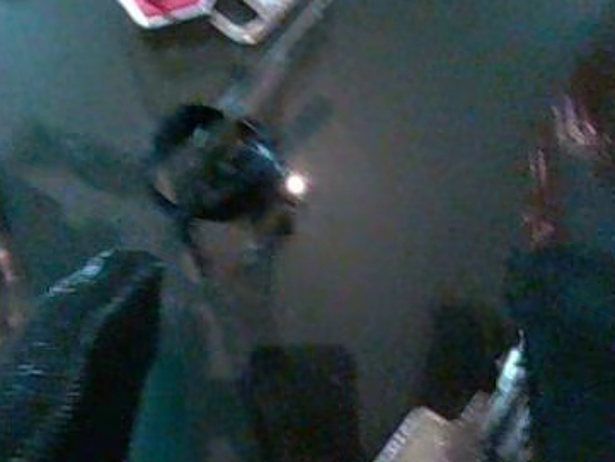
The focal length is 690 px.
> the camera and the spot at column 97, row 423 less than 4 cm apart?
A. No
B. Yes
A
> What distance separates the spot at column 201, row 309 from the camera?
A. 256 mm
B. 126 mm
B
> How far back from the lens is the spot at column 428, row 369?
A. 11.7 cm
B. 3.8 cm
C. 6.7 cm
A
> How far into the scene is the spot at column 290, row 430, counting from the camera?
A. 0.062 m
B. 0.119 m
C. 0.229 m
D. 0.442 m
B
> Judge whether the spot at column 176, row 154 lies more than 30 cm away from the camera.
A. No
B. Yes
A
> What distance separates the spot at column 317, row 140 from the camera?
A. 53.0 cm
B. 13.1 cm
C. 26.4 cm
B
